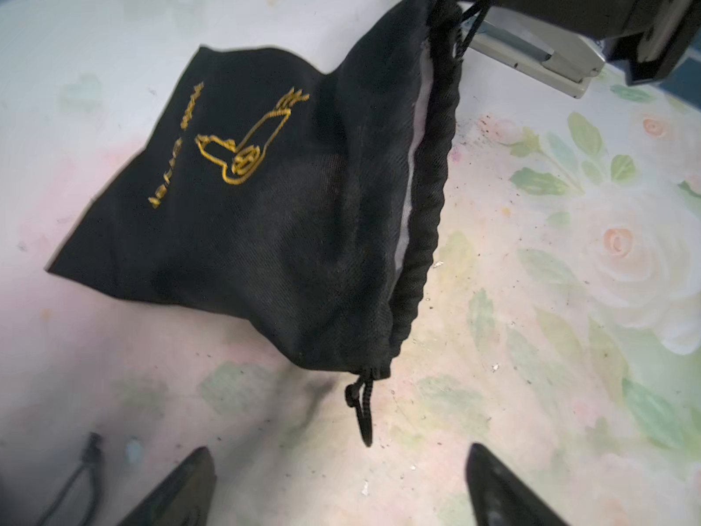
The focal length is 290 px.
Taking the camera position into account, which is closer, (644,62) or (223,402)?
(644,62)

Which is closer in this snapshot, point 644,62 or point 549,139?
point 644,62

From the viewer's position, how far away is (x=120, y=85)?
265 mm

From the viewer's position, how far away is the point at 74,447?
0.515ft

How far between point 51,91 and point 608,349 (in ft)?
1.614

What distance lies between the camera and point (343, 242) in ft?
0.422

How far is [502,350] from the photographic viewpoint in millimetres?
210

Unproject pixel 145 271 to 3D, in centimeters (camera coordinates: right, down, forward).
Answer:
(-13.2, 0.5, 18.3)

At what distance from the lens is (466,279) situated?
22.9 cm

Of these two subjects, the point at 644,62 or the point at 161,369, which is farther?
the point at 161,369

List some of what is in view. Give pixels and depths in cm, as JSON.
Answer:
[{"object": "black pouch", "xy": [273, 204], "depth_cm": 14.5}]

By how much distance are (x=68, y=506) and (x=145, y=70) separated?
12.59 inches

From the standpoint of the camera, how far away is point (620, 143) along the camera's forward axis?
309mm

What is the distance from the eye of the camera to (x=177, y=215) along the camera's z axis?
17.0 centimetres

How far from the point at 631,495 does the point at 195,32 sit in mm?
499

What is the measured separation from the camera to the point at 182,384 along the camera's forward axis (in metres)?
0.177

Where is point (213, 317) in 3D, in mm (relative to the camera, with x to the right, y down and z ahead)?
(-94, 35, 195)

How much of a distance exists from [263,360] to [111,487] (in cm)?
10.3
